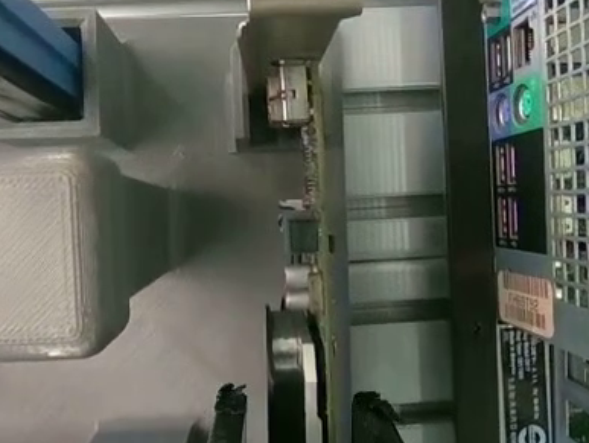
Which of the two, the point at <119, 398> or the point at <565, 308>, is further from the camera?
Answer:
the point at <119, 398>
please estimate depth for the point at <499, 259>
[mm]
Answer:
approximately 208 mm
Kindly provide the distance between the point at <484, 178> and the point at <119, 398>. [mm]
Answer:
approximately 153 mm
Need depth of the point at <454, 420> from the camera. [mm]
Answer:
approximately 222 mm
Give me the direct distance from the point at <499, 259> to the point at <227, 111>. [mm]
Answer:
approximately 109 mm
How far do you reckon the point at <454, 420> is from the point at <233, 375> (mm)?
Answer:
approximately 83 mm
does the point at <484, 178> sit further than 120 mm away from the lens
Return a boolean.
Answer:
true
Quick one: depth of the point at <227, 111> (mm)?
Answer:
approximately 219 mm
